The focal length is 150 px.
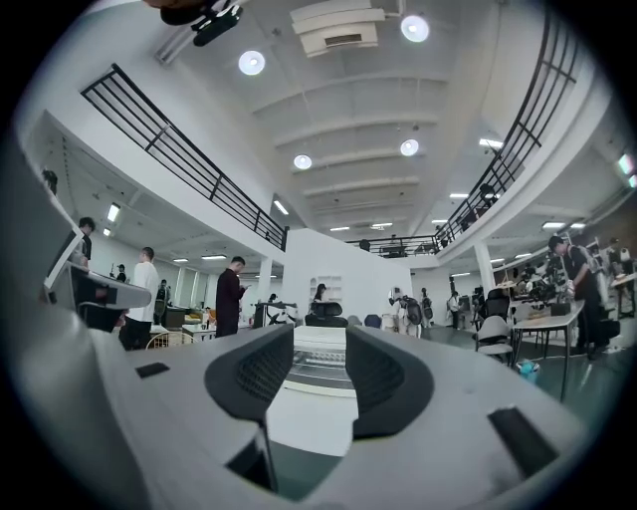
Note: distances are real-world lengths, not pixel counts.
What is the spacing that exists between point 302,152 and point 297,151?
0.192 m

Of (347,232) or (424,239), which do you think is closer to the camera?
(424,239)

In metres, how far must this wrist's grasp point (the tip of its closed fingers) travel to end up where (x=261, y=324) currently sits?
3.821

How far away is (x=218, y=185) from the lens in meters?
2.820

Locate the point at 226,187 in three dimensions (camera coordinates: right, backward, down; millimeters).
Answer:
(-2188, -3052, -1481)

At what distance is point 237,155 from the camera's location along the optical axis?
11.436 ft

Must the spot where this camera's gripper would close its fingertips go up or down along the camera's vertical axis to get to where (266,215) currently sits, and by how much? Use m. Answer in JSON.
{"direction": "up", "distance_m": 1.187}

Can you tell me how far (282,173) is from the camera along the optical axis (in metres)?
5.487

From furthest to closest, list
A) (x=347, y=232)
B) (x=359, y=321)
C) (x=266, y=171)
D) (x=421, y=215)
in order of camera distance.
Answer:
1. (x=347, y=232)
2. (x=421, y=215)
3. (x=266, y=171)
4. (x=359, y=321)

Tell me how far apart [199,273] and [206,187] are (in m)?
6.347

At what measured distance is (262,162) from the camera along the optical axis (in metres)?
4.434

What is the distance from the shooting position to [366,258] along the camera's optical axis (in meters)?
4.483

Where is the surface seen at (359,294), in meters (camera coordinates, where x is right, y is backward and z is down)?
(1.170, -4.126, 1.263)

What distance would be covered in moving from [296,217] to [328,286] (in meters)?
4.371

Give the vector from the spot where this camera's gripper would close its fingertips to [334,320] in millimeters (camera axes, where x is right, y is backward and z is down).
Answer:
(170, -1354, 670)

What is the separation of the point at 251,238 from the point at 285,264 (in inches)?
69.69

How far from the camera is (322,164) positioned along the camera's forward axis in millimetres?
5499

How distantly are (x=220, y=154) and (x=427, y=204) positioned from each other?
782.7 centimetres

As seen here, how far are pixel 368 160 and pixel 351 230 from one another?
450.4 cm

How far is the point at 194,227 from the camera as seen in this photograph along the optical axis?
121.95 inches

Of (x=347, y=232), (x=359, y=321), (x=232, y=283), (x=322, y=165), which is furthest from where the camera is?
(x=347, y=232)

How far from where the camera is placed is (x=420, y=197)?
6.059 metres

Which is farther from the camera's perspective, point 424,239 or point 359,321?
point 424,239

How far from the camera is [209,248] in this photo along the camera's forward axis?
4.445m

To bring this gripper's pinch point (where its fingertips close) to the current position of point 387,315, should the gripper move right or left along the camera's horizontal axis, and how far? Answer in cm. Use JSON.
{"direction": "right", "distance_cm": 179.4}

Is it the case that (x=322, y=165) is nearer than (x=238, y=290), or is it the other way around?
(x=238, y=290)

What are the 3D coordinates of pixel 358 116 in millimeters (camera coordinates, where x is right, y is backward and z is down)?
(1233, -3637, -4180)
